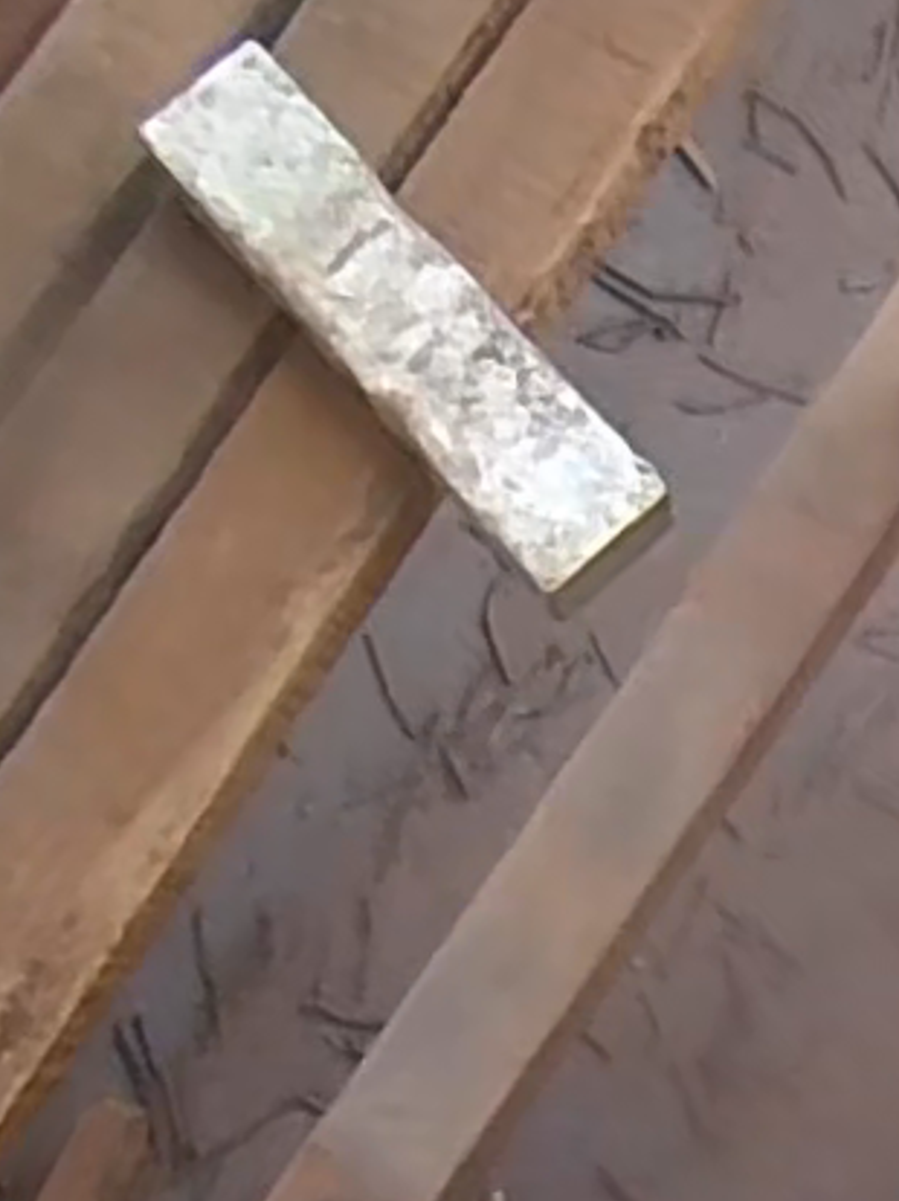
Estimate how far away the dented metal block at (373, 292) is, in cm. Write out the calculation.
Endpoints: (185, 89), (622, 566)
Physical size ≈ 19.6 cm
Size in pixels = √((622 - 185)² + (566 - 89)²) = 647 px
Focal length ≈ 1810 px
Depth = focal length · physical size / size in pixels = 1810 · 19.6 / 647 = 54.8 cm
